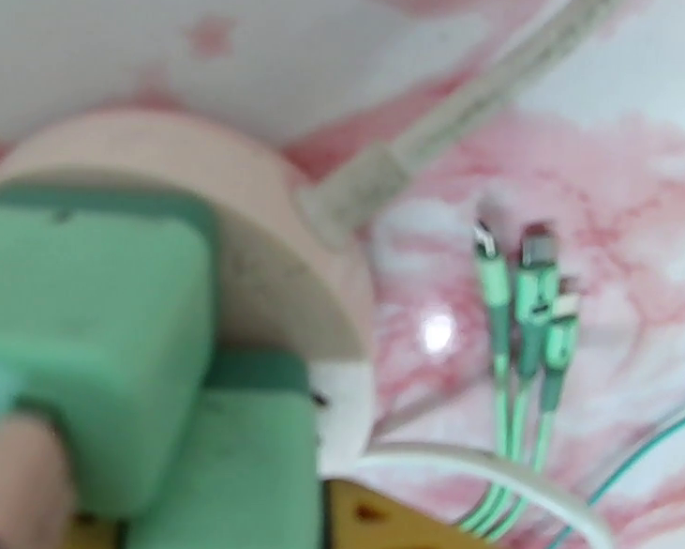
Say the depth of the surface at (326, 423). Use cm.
12 cm
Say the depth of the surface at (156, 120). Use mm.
115 mm
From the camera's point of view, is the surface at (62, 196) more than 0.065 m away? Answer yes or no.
Yes
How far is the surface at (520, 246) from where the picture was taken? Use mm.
145 mm
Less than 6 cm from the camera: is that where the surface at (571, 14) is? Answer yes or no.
No
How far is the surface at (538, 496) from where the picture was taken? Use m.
0.14 m
